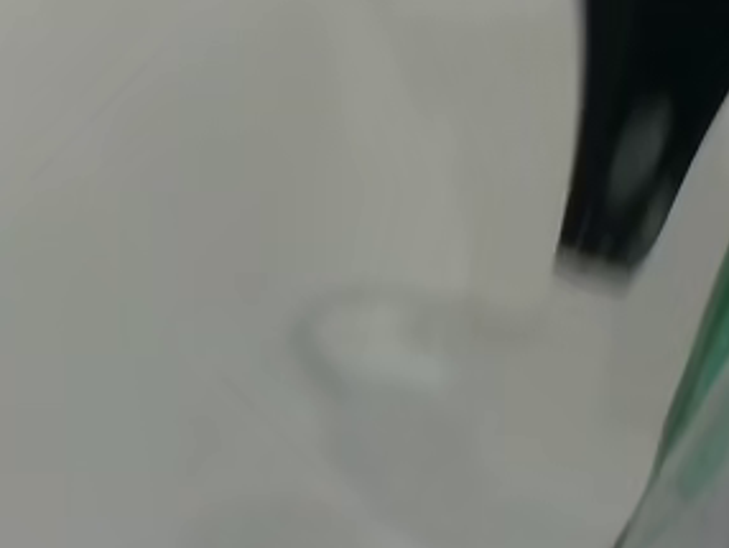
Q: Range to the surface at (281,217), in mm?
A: 461 millimeters
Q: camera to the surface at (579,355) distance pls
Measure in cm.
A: 43.1 centimeters
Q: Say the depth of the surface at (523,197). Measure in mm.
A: 467 millimeters
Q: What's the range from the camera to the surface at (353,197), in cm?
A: 46.6 centimeters
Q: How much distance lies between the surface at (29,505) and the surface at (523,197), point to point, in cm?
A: 17.2 centimeters
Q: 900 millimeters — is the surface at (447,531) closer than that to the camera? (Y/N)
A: Y
